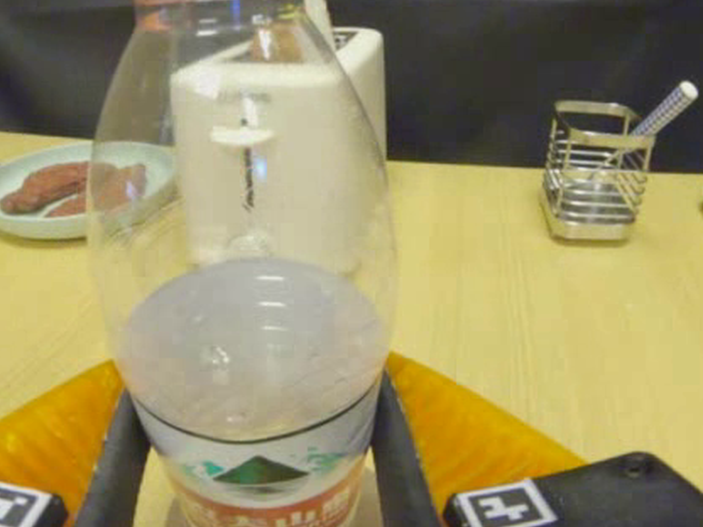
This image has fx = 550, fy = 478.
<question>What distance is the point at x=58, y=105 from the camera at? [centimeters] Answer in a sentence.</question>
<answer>In camera coordinates, the point at x=58, y=105 has a depth of 70.5 cm.</answer>
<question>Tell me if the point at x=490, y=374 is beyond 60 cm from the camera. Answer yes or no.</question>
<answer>No.</answer>
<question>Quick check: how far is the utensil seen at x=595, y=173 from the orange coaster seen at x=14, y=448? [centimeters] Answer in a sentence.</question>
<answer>From the utensil seen at x=595, y=173 to the orange coaster seen at x=14, y=448 it is 45.7 cm.</answer>
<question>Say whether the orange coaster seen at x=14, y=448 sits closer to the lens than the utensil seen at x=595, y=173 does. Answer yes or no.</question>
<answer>Yes.</answer>
